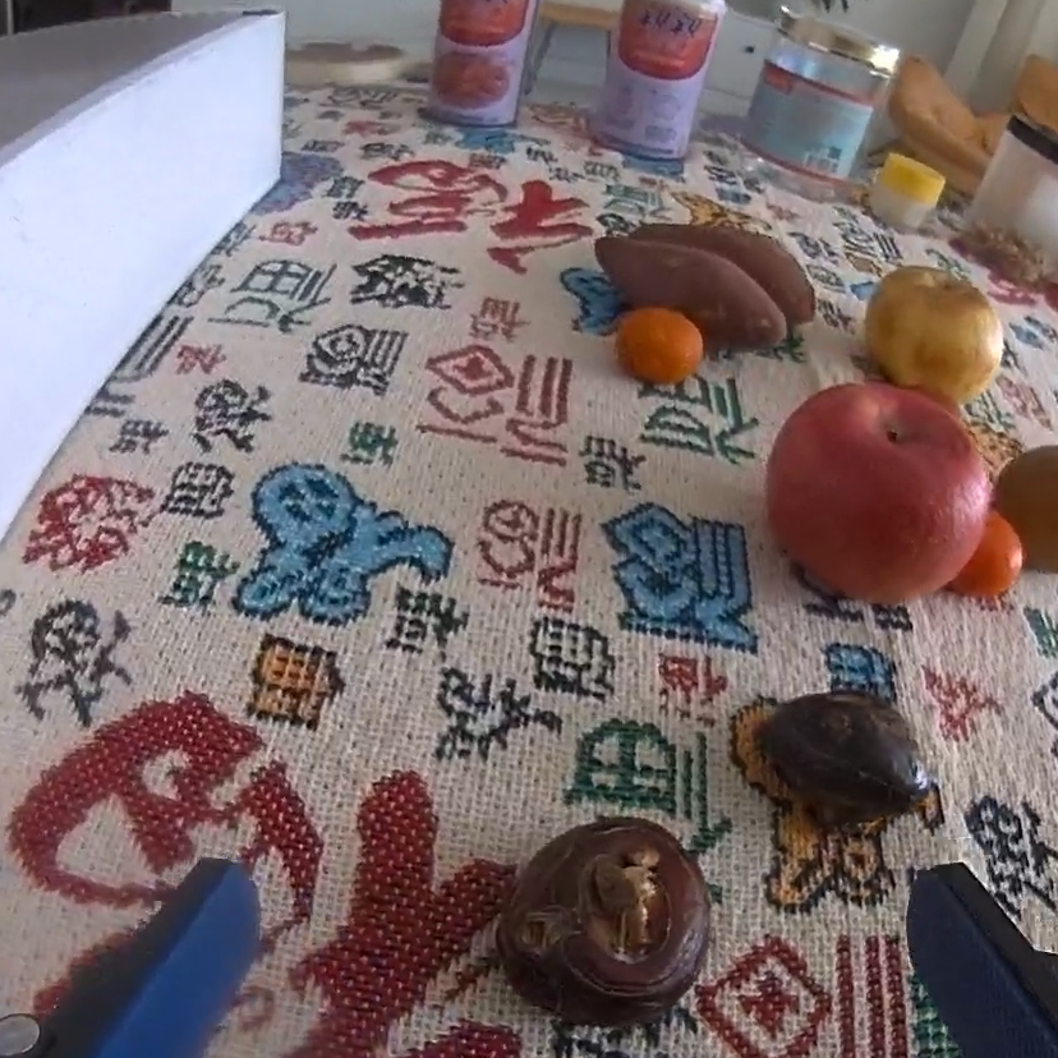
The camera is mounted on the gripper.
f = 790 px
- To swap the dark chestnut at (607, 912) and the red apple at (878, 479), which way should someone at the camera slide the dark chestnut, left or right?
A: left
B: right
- B
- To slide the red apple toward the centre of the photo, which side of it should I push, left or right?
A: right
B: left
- A
